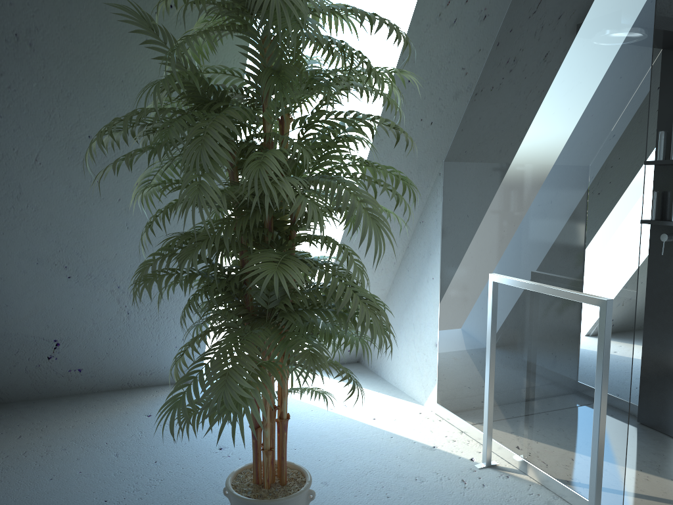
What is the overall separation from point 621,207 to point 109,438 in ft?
8.17

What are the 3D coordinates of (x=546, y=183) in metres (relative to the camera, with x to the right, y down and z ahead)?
(0.85, -0.28, 2.35)

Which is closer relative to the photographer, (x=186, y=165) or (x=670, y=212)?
(x=186, y=165)

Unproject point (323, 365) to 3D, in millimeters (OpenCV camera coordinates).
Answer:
(-34, 299, 1538)

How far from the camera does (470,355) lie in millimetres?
2874

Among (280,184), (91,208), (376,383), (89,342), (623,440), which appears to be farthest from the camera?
(376,383)

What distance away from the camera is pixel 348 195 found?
1500mm

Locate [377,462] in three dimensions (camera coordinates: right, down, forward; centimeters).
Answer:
(18, 94, 261)

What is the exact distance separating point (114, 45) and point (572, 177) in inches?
70.0

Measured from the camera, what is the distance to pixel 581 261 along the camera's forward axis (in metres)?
2.19

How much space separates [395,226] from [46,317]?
6.20 ft

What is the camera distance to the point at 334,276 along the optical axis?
165 centimetres

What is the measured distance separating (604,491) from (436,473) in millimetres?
676

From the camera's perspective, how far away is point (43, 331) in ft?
9.86

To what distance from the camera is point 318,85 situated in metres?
1.66

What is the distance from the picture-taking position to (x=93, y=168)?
246 centimetres

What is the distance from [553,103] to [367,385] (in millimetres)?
2056

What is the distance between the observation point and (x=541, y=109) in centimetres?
236

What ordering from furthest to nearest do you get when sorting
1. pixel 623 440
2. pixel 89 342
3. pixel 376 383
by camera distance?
pixel 376 383, pixel 89 342, pixel 623 440

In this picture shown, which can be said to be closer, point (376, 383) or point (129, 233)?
point (129, 233)

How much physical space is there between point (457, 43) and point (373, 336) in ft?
5.17

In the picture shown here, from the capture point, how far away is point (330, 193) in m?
1.52

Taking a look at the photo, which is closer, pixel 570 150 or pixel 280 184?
pixel 280 184
